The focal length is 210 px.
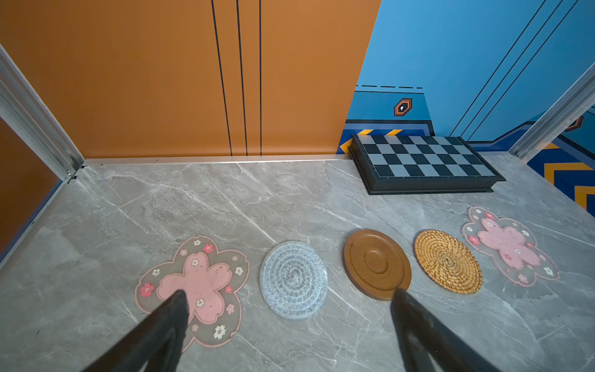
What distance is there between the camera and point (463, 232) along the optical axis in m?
0.406

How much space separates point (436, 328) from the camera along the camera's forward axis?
0.069 m

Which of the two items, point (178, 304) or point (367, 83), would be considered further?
point (367, 83)

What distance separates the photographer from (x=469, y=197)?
18.71 inches

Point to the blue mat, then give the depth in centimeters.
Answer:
(293, 280), 31.4 centimeters

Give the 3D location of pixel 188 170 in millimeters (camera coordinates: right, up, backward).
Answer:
(-220, 25, -451)

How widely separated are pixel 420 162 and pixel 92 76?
67.2cm

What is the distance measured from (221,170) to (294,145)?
0.188 meters

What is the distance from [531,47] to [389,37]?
0.334m

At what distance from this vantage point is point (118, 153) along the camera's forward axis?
475 millimetres

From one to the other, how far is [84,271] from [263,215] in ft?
0.888

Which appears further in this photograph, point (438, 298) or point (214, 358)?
point (438, 298)

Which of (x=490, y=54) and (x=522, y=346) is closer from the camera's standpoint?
(x=522, y=346)

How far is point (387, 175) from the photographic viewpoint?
44.0 cm

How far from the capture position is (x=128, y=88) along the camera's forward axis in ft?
1.273

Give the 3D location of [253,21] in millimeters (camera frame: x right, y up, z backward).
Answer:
(-61, 249, -347)

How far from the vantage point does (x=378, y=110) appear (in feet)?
1.622

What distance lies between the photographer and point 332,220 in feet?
1.306
